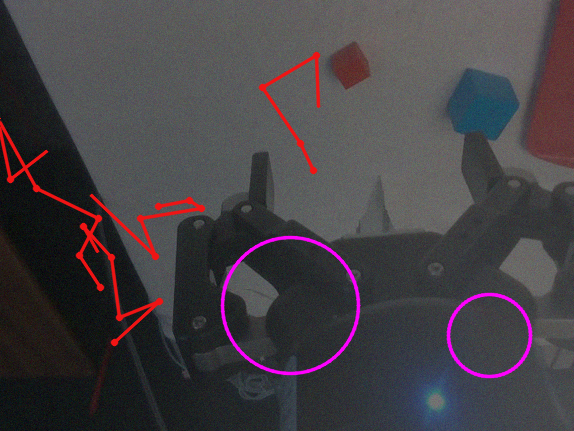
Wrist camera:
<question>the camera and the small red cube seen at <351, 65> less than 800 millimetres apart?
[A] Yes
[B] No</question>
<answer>A</answer>
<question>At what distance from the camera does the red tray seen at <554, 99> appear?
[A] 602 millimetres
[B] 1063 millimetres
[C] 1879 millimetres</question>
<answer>A</answer>
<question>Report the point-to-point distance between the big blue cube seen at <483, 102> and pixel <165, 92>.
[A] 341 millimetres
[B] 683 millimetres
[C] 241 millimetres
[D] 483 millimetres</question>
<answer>A</answer>
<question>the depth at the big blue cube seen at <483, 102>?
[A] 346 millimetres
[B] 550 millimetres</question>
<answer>B</answer>
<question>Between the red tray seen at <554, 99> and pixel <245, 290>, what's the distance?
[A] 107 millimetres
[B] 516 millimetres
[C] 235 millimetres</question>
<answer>B</answer>
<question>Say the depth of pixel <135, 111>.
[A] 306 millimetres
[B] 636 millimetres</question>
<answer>B</answer>
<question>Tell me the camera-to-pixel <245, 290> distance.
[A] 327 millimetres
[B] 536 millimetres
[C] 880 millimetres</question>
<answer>C</answer>
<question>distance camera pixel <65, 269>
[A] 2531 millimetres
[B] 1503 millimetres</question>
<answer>B</answer>
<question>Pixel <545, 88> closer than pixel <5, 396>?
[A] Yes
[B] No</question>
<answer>A</answer>
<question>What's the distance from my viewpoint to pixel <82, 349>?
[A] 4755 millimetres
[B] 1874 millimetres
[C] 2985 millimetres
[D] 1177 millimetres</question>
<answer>D</answer>
